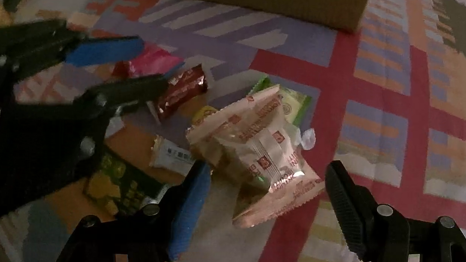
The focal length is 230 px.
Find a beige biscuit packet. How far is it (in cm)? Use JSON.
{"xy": [244, 141], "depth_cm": 13.2}
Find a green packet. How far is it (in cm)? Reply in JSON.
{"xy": [122, 188], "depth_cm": 14.5}
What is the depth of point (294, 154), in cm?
13.7
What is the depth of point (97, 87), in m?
0.097
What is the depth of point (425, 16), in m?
0.254
